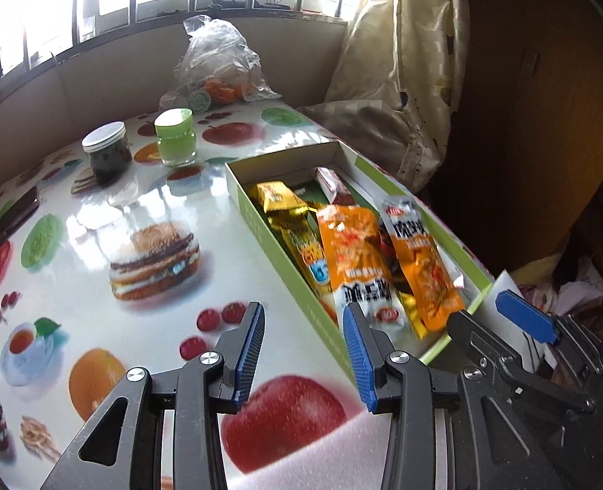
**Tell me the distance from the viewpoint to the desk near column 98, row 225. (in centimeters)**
roughly 21.5 centimeters

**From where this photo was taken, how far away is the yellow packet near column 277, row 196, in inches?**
roughly 8.5 inches

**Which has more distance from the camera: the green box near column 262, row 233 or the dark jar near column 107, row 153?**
the dark jar

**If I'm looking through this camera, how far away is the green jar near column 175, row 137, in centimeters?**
roughly 26.3 centimeters

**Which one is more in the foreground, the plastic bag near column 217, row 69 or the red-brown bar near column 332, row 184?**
the red-brown bar

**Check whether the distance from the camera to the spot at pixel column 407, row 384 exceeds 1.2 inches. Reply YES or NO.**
YES

